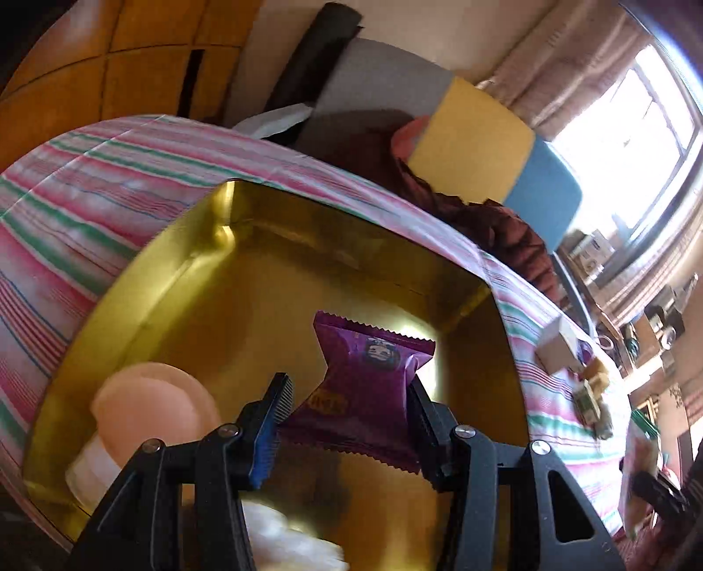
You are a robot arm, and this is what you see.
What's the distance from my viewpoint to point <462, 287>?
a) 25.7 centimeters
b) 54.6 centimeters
a

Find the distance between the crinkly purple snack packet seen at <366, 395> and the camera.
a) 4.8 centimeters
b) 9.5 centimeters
b

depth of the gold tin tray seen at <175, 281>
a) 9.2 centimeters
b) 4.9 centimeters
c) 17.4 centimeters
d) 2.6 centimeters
c

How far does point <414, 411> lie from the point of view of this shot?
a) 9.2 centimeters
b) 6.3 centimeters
a

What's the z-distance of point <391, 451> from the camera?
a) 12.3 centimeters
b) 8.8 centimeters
b

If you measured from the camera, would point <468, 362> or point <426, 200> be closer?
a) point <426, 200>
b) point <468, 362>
b

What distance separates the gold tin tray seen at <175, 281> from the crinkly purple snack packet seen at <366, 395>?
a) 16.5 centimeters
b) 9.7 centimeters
a

